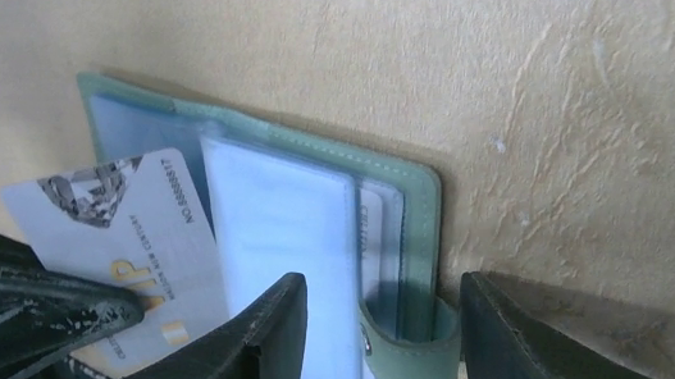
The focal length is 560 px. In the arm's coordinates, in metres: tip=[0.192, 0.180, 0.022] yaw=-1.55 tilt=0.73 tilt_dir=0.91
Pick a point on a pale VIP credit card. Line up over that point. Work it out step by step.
Pale VIP credit card: at (112, 222)
Spot straight below the gripper: (401, 267)
Error right in the picture: about -0.091 m
Error up in the picture: about 0.001 m
Picture right, in the arm's axes = (cos(yaw), sin(yaw)) = (cos(-1.55), sin(-1.55)) = (0.021, -1.000)
Picture up, in the arm's axes = (-sin(yaw), cos(yaw)) = (1.000, 0.021)
Move = error right * picture right + error up * picture up = -0.091 * (0.021, -1.000) + 0.001 * (1.000, 0.021) = (-0.001, 0.091) m
Goal = tip + move = (0.192, 0.180) + (-0.001, 0.091) = (0.191, 0.271) m
Length of the move = sqrt((-0.001)^2 + 0.091^2) = 0.091 m
Lined up already (within 0.02 m)? 0.091 >= 0.02, so no
